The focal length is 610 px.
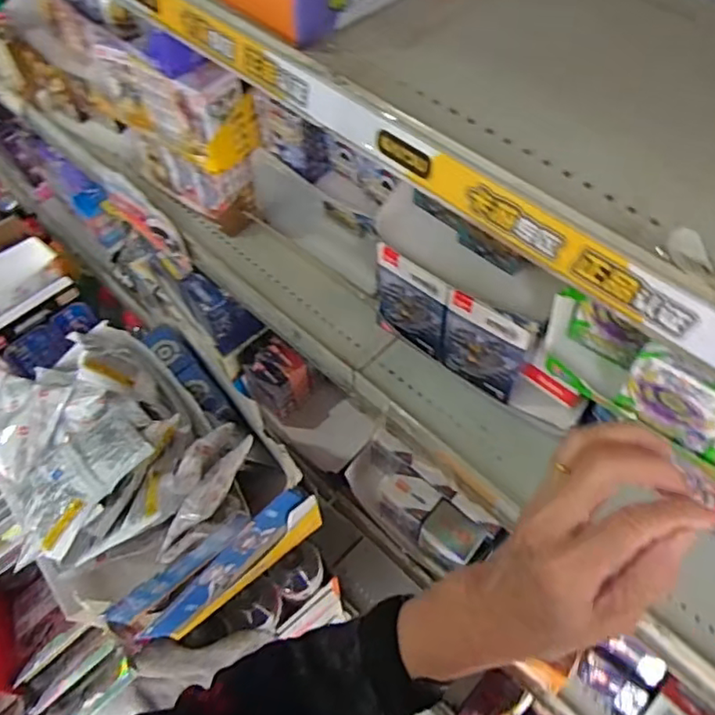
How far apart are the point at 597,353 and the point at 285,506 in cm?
35.1

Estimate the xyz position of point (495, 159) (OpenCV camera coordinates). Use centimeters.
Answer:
(8.3, -11.9, 36.8)

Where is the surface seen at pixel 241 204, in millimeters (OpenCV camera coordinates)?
(-159, -210, 845)

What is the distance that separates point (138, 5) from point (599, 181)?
0.411m

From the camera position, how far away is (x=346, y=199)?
77.6 cm

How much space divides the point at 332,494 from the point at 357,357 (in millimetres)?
303

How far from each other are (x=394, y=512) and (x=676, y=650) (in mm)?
385

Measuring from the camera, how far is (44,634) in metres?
0.627

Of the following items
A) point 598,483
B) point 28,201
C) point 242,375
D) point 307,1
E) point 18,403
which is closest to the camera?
point 598,483

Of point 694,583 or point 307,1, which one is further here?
point 694,583

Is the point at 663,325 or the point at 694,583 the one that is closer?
the point at 663,325

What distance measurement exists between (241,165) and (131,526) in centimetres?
50.3

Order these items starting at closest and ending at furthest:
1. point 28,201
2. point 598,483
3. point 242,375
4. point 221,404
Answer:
point 598,483
point 221,404
point 242,375
point 28,201

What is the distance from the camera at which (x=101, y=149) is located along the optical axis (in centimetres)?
95.0

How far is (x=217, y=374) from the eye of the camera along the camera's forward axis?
2.312 ft

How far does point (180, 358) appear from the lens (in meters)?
0.705

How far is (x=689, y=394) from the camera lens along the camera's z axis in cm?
47.3

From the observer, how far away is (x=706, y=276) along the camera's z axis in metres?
0.307

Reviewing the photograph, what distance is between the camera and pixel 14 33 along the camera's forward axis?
3.015ft

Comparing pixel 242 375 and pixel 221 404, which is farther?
pixel 242 375

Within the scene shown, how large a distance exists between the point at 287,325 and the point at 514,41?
1.476 feet

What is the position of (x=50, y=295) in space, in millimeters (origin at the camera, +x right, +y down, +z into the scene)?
(-547, -111, 1103)

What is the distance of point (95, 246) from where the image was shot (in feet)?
4.090
